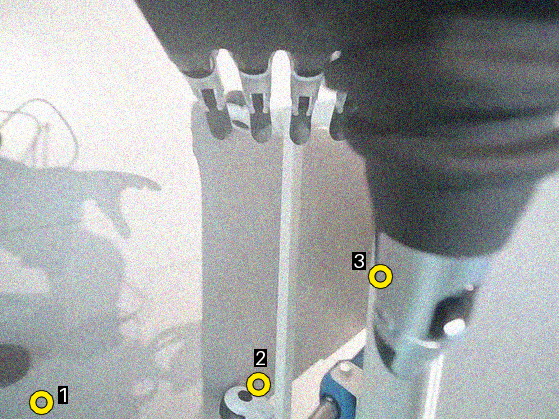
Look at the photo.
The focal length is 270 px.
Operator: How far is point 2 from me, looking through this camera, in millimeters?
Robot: about 745 mm
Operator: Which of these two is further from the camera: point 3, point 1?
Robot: point 1
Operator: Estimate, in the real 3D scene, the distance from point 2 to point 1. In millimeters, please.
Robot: about 468 mm
